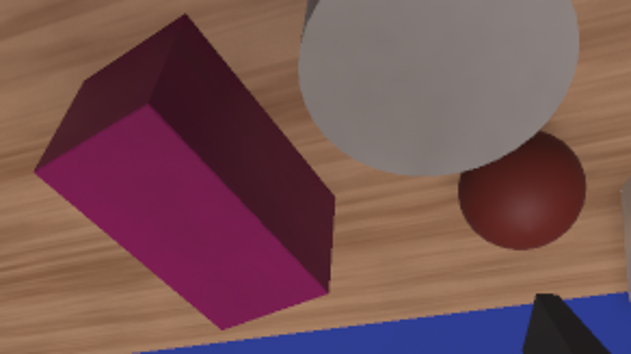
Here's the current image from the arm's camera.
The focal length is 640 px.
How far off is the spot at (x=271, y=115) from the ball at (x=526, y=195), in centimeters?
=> 8.9 centimeters
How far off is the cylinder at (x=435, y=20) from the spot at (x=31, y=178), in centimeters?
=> 18.1 centimeters
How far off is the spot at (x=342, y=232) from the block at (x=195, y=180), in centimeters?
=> 9.4 centimeters
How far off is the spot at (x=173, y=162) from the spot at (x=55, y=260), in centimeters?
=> 14.0 centimeters
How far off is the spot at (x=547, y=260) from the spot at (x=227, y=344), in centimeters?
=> 16.1 centimeters
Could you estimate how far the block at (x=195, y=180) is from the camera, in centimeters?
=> 18.3 centimeters
